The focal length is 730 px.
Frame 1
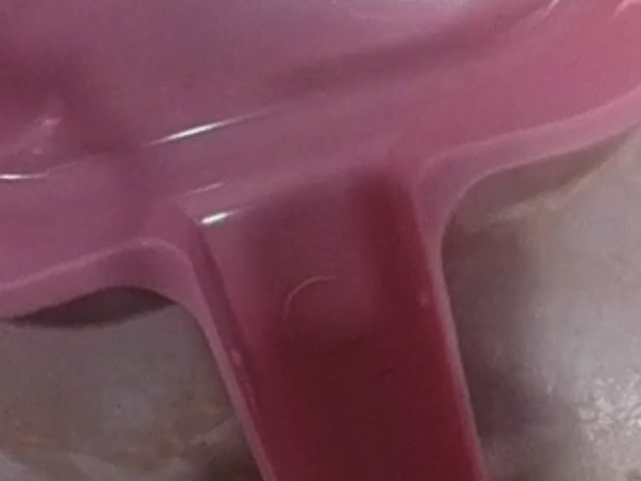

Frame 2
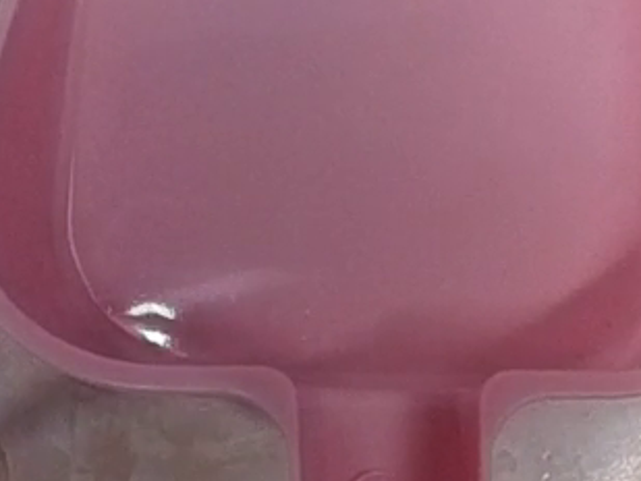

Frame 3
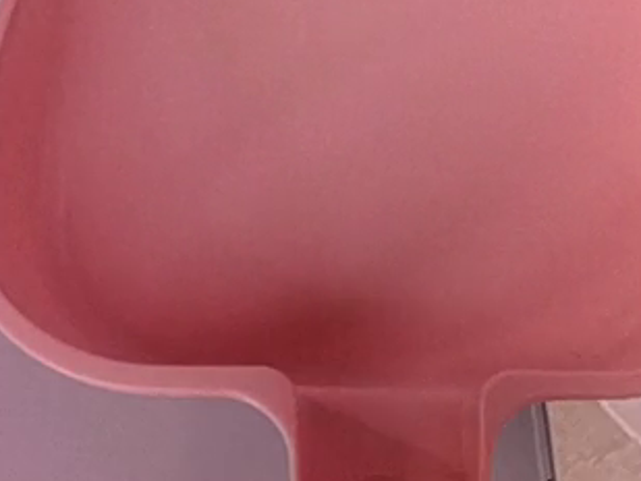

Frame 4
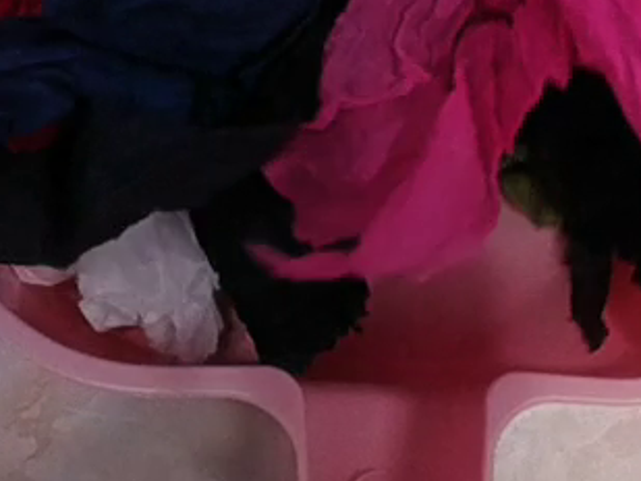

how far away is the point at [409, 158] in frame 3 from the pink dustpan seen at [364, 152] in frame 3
About 0.9 cm.
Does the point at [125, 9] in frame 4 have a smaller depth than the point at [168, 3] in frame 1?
Yes.
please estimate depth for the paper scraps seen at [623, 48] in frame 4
About 7.7 cm.
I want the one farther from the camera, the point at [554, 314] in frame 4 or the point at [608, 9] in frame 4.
The point at [554, 314] in frame 4.
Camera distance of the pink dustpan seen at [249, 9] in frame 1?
About 10.3 cm.
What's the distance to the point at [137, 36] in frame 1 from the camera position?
About 10.2 cm.
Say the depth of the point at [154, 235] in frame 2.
About 13.5 cm.
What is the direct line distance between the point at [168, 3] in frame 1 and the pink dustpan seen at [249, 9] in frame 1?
About 1.2 cm.
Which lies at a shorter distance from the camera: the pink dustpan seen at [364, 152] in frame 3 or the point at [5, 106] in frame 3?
The point at [5, 106] in frame 3.
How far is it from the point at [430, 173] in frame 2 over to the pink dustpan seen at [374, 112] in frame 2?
About 1.6 cm.
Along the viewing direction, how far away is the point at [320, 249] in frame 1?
About 8.7 cm.
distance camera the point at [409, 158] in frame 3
About 13.9 cm.
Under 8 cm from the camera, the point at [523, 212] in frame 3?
No.
